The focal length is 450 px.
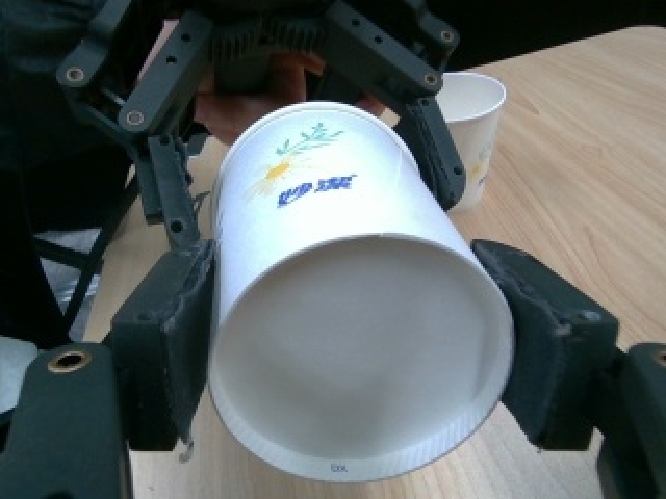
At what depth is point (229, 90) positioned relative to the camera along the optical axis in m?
0.19

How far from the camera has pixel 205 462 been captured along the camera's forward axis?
0.753 ft

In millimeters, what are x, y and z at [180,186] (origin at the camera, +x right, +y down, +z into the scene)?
(-45, -18, 129)

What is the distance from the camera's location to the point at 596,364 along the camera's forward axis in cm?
7.3

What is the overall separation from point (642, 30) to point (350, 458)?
61.2 cm

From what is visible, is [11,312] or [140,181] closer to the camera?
[140,181]

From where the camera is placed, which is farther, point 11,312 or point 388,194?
point 11,312

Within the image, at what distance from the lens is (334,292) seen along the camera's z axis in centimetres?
7.5

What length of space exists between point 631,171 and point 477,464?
256 millimetres

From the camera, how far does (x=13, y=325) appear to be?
1.245 ft

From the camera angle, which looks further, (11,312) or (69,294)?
(69,294)

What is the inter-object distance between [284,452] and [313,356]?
20 mm

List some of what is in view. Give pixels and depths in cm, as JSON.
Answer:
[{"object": "cup", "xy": [354, 354], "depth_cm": 8.0}]

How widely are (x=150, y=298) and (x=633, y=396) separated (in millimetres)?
73

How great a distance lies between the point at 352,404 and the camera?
0.08 meters

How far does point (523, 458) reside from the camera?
209mm

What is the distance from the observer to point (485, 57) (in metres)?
0.73

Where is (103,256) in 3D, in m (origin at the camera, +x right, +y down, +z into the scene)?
(-0.201, 0.006, 0.383)
